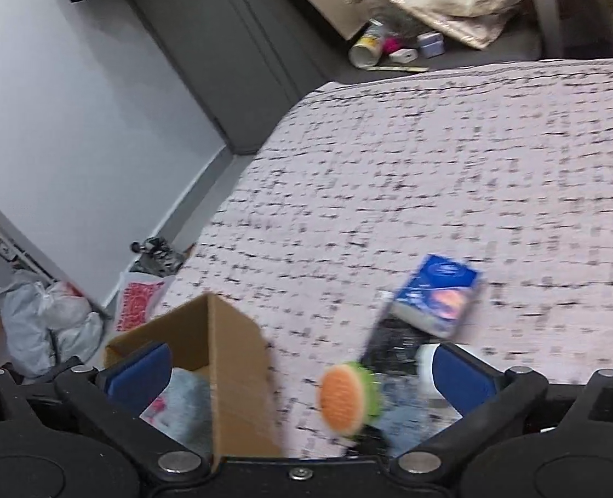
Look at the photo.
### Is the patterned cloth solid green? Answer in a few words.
No, it isn't green.

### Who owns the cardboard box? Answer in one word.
Unknown

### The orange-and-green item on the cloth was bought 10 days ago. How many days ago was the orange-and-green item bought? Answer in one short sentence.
It was bought 10 days ago.

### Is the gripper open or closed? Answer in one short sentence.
The gripper is open.

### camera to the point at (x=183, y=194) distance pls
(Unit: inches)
64.9

